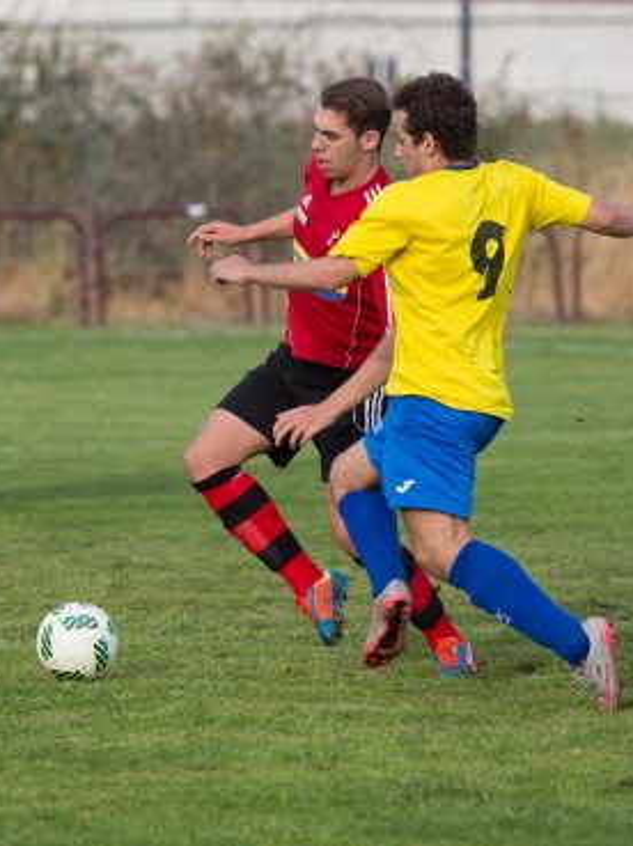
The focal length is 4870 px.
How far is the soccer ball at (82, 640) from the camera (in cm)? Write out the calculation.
Opposite edges: (35, 640), (119, 640)
Physical size ≈ 25.6 cm
Apparent size = 119 - 35 = 84 px
Distance from the camera = focal length × physical size / apparent size = 4870 × 25.6 / 84 = 1484.2 cm
